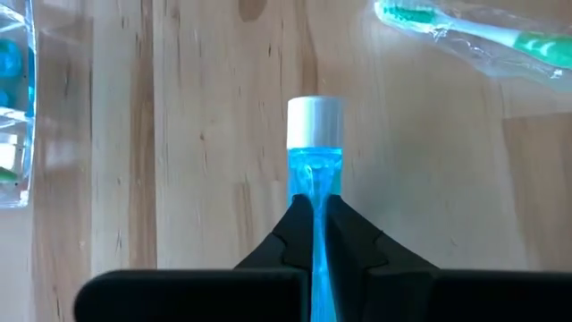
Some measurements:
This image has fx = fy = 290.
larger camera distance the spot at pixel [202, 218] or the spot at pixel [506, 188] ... spot at pixel [202, 218]
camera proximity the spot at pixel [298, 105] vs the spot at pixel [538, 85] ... spot at pixel [298, 105]
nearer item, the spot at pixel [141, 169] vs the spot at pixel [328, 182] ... spot at pixel [328, 182]
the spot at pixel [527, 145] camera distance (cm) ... 13
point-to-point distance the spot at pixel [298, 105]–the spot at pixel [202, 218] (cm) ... 9
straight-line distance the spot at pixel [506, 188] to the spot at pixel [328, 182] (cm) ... 9
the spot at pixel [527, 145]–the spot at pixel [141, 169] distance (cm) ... 20
